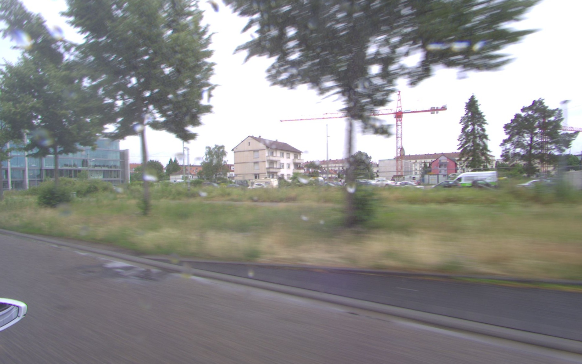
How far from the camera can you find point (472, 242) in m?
5.47

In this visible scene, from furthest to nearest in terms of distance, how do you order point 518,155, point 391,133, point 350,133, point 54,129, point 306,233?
point 518,155 > point 54,129 > point 391,133 > point 350,133 > point 306,233

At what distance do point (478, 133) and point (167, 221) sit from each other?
69162 mm

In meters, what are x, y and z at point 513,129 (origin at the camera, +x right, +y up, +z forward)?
(45.87, 10.38, 61.90)

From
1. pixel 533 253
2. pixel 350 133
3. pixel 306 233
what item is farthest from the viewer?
pixel 350 133

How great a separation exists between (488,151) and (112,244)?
73.5m

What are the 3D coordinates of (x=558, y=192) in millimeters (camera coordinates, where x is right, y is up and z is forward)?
(11900, -442, 13267)

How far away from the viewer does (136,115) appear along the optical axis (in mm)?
15470

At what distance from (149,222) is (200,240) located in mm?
4670

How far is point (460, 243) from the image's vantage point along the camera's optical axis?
6.32 metres

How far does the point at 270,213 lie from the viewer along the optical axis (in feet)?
40.2

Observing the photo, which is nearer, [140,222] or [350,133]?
[350,133]

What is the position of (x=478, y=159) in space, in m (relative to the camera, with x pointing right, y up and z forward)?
(40.16, 4.59, 64.20)

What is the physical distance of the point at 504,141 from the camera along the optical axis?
65758 millimetres

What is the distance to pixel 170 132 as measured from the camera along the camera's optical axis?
1432cm

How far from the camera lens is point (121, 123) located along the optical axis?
13841 mm

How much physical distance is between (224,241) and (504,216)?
7.89 m

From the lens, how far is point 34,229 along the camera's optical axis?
33.6 ft

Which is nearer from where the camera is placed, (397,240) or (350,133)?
(397,240)

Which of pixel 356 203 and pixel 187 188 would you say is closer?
pixel 356 203

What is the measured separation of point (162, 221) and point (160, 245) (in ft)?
12.4

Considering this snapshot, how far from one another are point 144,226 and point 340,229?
627cm

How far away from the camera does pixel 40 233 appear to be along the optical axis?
972 cm
